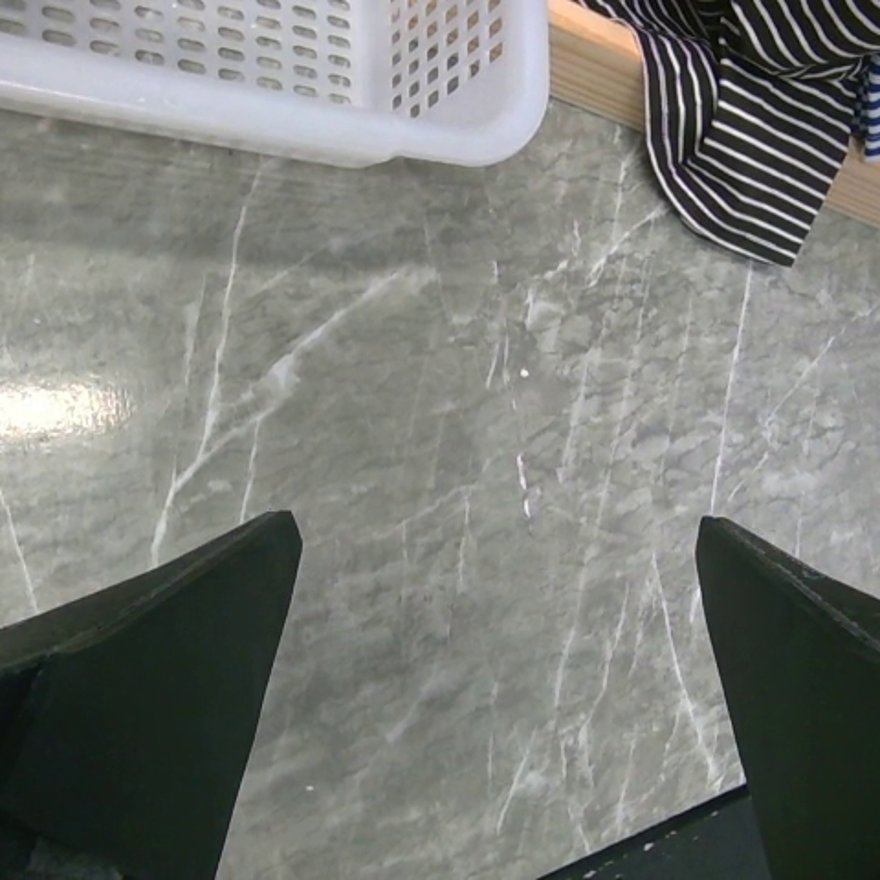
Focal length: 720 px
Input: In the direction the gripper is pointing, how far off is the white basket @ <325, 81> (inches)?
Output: 10.1 inches
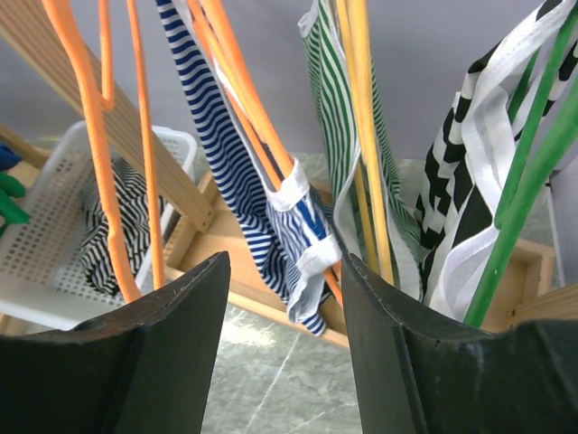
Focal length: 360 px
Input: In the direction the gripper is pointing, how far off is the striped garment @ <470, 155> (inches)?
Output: 4.3 inches
